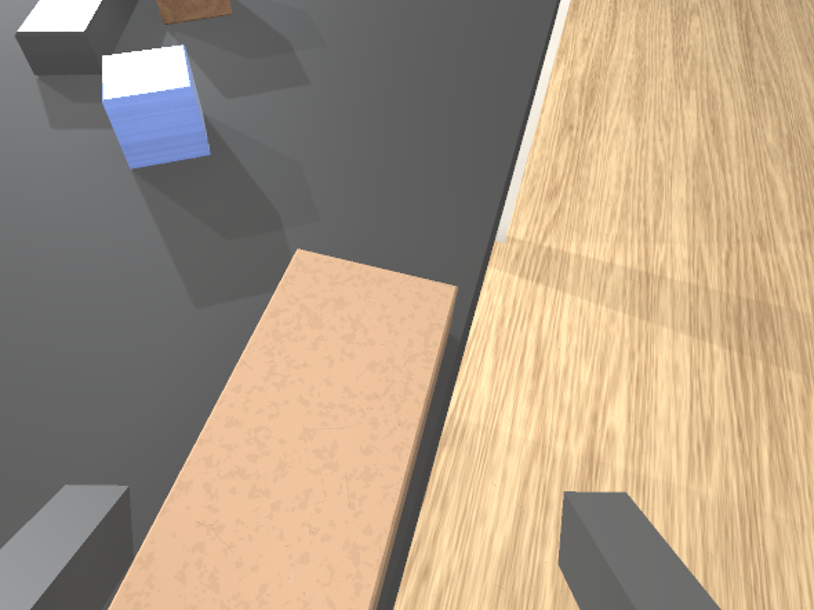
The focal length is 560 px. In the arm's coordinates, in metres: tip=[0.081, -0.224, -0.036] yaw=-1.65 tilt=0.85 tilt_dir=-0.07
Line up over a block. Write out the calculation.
Block: pixel (83, 13)
Going straight down, the gripper lands at: (350, 546)
Offset right in the picture ≈ -0.155 m
Offset up in the picture ≈ 0.270 m
Picture right, in the arm's axes = (cos(yaw), sin(yaw)) = (cos(-1.65), sin(-1.65)) = (-0.079, -0.997)
Picture up, in the arm's axes = (-sin(yaw), cos(yaw)) = (0.997, -0.079)
Move = offset right × picture right + offset up × picture up = -0.155 × (-0.079, -0.997) + 0.270 × (0.997, -0.079) = (0.281, 0.133) m
New position = tip + move = (0.081, -0.224) + (0.281, 0.133) = (0.362, -0.091) m
Distance to move = √(0.281² + 0.133²) = 0.311 m
Lined up to begin with (within 0.02 m)? 0.311 ≥ 0.02, so no
